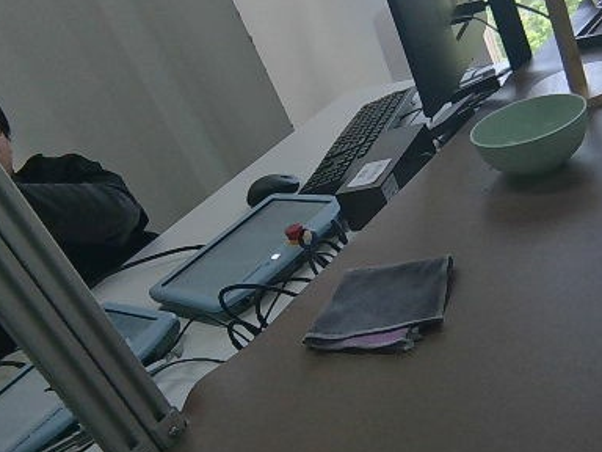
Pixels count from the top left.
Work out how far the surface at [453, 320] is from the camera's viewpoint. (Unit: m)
0.555 m
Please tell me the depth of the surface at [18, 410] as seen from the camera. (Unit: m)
0.963 m
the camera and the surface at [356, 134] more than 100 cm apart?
yep
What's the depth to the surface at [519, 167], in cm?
77.2 cm
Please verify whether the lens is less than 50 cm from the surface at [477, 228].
nope
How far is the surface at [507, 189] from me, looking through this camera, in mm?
731 mm
